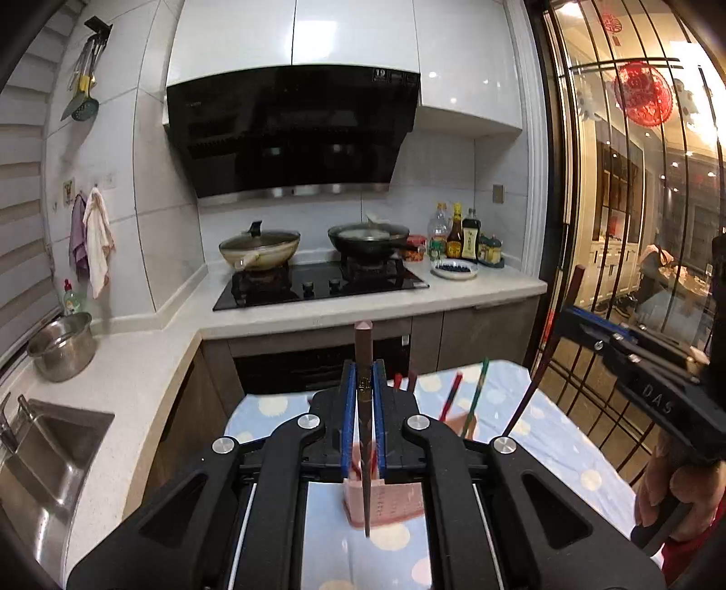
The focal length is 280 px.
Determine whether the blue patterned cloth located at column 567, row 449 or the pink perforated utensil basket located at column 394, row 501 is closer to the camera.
Looking at the blue patterned cloth located at column 567, row 449 and the pink perforated utensil basket located at column 394, row 501, what sits nearer the lens is the pink perforated utensil basket.

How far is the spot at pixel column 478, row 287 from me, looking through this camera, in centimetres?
The spot at pixel column 478, row 287 appears at a camera distance of 100.1 centimetres.

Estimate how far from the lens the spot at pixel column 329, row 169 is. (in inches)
Relative to the camera, the spot at pixel column 329, row 169 sits at a depth of 44.2 inches.

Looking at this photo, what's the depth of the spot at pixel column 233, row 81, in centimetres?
The estimated depth of the spot at pixel column 233, row 81 from the camera is 63.9 centimetres.

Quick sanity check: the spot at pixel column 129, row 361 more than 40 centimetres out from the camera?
yes

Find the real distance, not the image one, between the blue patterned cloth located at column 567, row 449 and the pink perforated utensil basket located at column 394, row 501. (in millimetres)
The blue patterned cloth located at column 567, row 449 and the pink perforated utensil basket located at column 394, row 501 are 373 millimetres apart.

